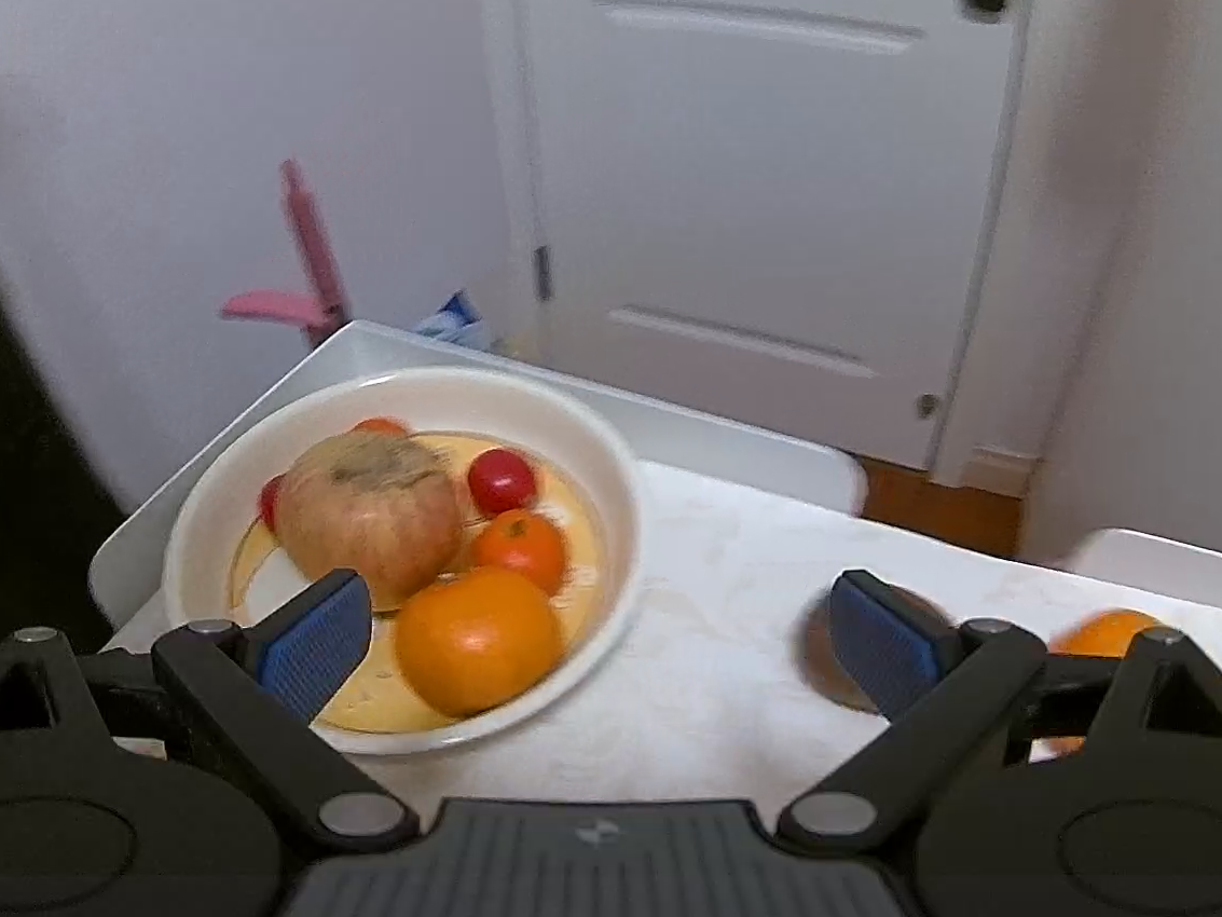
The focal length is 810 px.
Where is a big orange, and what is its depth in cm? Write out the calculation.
Pixel: (478, 640)
Edge pixels: (454, 579), (503, 702)
Size in the image = sqrt((503 - 454)**2 + (702 - 579)**2) = 132 px
Actual size ~ 4.4 cm
Distance from the camera = focal length * actual size / size in the image = 810 * 4.4 / 132 = 27.0 cm
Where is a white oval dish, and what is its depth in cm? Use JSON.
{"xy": [544, 421], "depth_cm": 36.4}
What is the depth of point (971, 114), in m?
0.962
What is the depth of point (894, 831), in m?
0.055
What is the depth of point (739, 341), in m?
1.378
